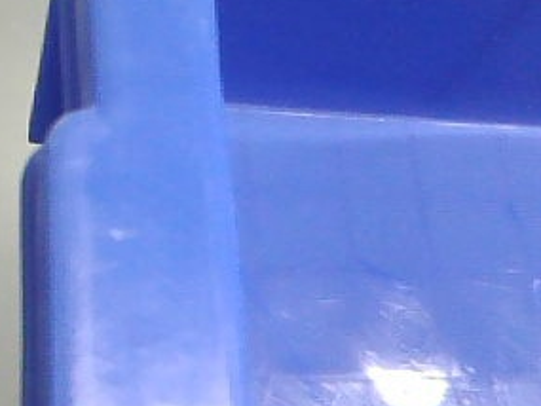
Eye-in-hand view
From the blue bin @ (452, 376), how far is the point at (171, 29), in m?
around 0.214m
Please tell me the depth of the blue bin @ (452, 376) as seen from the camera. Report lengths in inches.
around 11.8in
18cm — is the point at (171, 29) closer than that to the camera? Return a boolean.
true
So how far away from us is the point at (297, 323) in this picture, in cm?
around 31.0cm
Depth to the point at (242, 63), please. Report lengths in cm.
around 30.9cm
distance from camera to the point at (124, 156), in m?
around 0.101m
